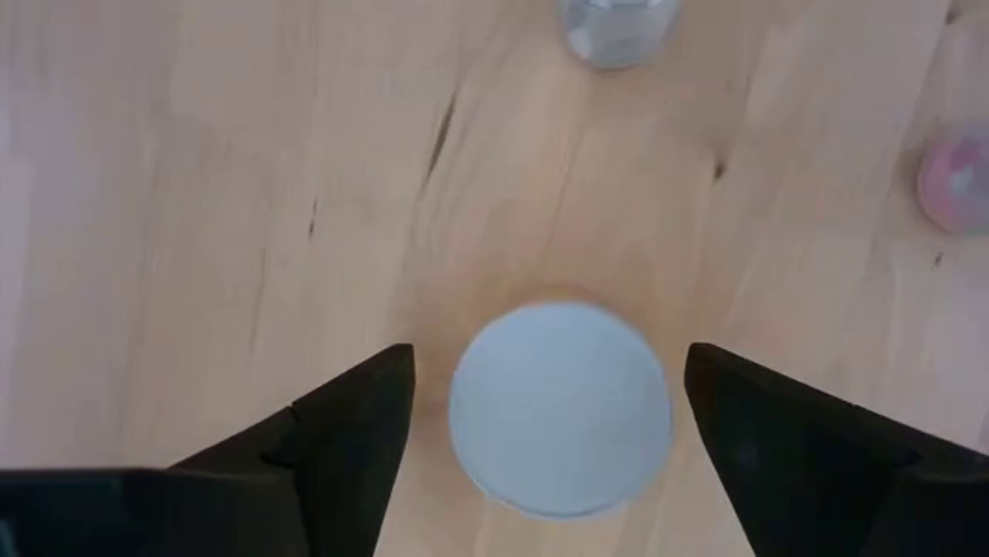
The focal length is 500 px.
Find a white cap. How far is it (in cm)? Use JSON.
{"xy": [563, 406], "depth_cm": 9.8}
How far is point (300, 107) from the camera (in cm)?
16.3
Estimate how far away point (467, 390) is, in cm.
9.9
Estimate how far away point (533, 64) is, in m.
0.156
